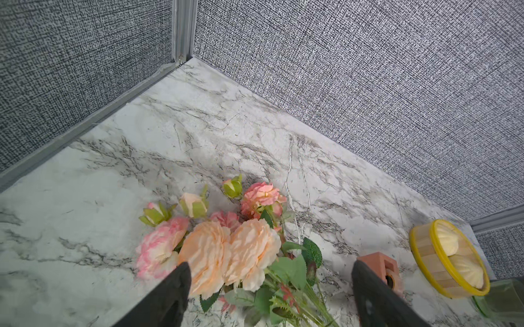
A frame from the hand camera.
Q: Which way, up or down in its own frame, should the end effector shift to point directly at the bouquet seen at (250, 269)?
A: down
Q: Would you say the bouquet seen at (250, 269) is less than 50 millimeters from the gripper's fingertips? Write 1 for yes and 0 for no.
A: 0
